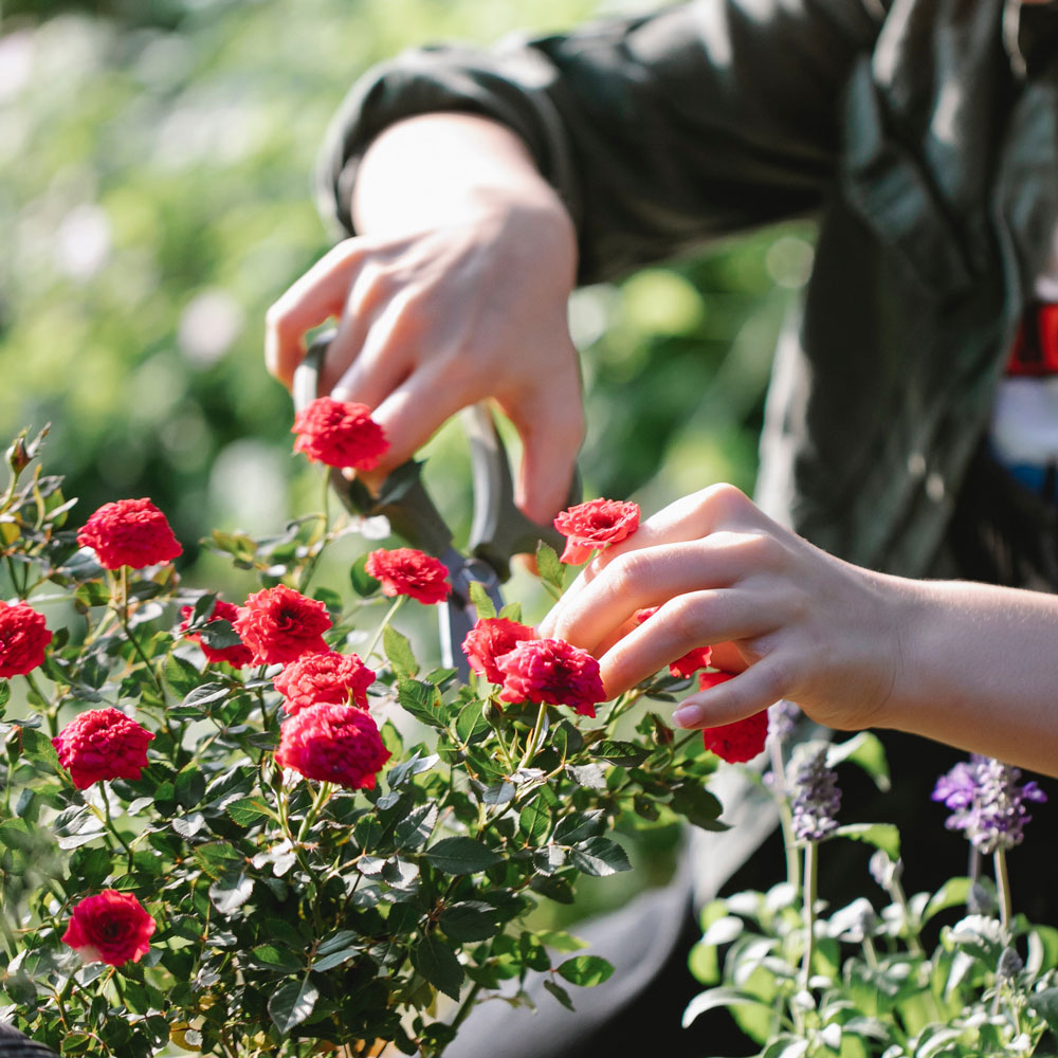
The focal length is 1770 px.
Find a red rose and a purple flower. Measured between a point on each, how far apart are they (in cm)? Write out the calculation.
Red rose: at (332, 746), depth ≈ 59.5 cm
Purple flower: at (987, 802), depth ≈ 73.8 cm
Difference across the image ≈ 26.0 cm
Depth difference = 73.8 - 59.5 = 14.3 cm
Total distance = sqrt(difference across the image^2 + depth difference^2) = sqrt(26.0^2 + 14.3^2) = 29.7 cm
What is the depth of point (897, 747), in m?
1.078
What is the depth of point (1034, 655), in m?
0.696
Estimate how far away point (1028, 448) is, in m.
1.061
